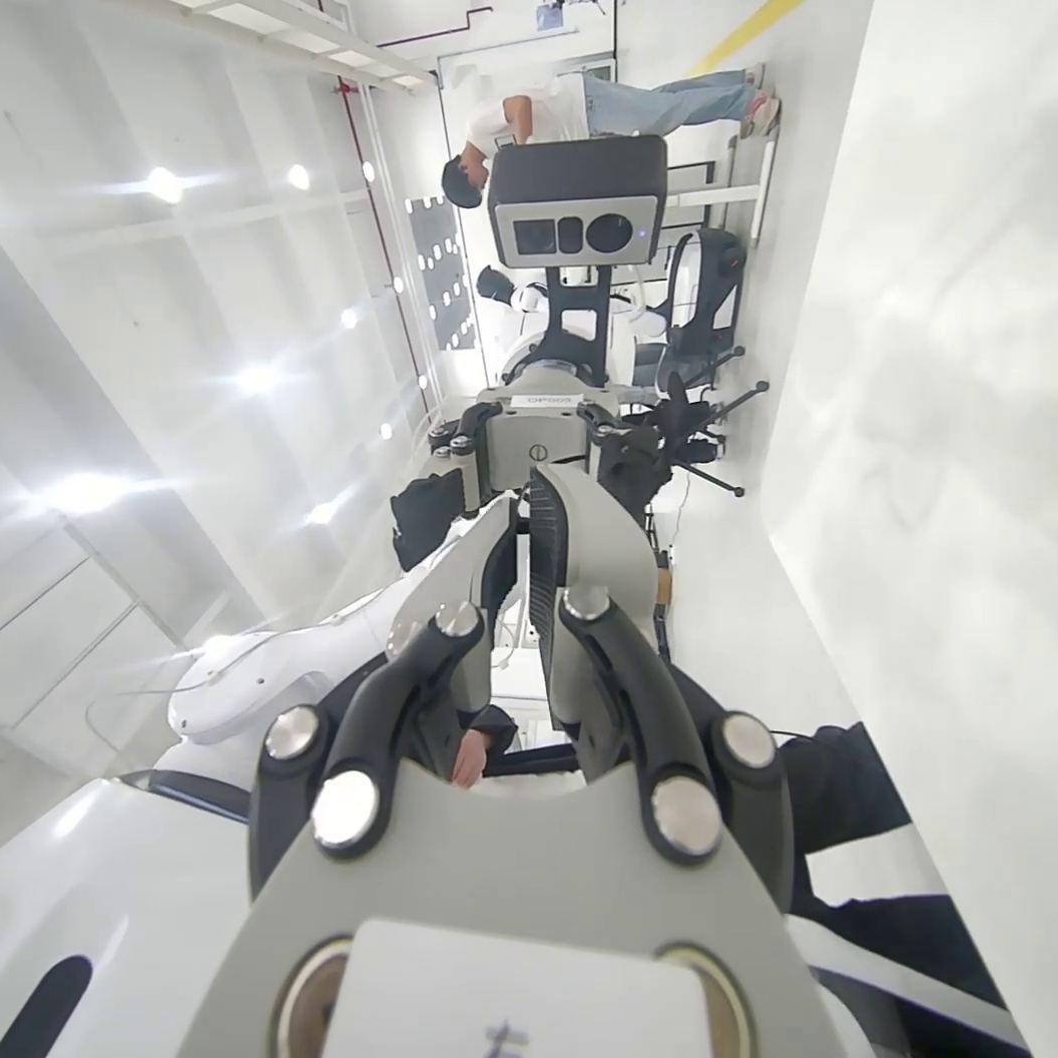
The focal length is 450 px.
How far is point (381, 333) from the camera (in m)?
5.330
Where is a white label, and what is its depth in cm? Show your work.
Location: (422, 990)
Endpoints: (342, 988), (700, 988)
Span in pixels = 700 - 342 = 358 px
Actual span ~ 3.6 cm
Distance = focal length * actual span / span in pixels = 450 * 3.6 / 358 = 4.5 cm
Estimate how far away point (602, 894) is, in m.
0.052
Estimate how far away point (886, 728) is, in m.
0.272
